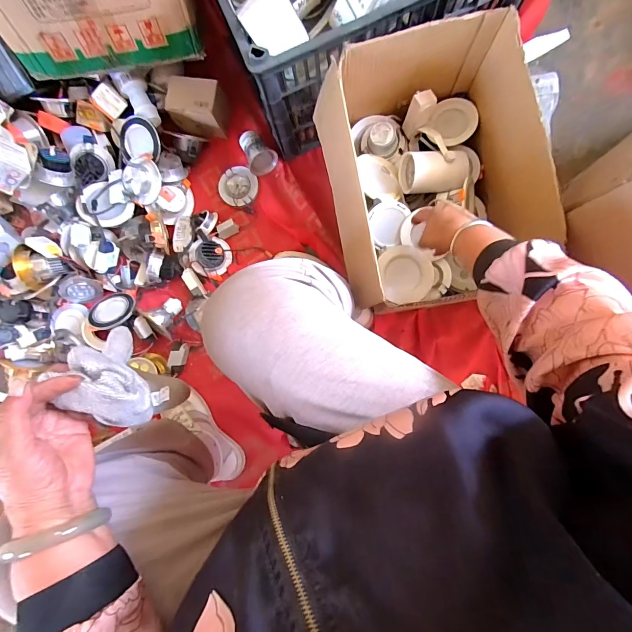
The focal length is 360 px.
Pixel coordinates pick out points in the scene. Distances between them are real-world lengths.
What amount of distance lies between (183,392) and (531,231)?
1.870 feet

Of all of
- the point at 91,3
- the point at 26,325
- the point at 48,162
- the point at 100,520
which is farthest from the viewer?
the point at 26,325

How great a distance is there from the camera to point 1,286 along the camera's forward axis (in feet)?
2.47

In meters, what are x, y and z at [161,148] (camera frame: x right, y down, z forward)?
(-0.315, -0.342, 0.727)

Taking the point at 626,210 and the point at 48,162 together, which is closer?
the point at 626,210

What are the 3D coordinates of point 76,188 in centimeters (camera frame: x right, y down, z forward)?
(-51.9, -27.5, 77.0)

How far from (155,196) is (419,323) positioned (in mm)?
610

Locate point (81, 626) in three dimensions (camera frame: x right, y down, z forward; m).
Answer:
(-0.169, 0.224, 0.257)

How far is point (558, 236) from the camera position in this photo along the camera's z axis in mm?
489

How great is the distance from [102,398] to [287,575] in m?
0.22

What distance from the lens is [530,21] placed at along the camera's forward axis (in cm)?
73.2

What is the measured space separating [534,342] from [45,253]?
86.0 centimetres

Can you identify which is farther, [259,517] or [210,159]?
[210,159]

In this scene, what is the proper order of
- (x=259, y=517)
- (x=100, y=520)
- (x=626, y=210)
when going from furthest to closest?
(x=626, y=210) > (x=100, y=520) > (x=259, y=517)

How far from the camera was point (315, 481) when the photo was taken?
0.23m

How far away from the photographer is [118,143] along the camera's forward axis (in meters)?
0.75

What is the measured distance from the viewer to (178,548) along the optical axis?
14.21 inches

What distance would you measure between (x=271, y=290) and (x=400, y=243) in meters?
0.41

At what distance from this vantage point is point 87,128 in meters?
0.76

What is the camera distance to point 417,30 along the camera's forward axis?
52.1 cm

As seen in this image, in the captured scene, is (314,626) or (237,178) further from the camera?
(237,178)

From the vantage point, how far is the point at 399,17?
0.55m

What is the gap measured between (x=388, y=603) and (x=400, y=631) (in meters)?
0.01
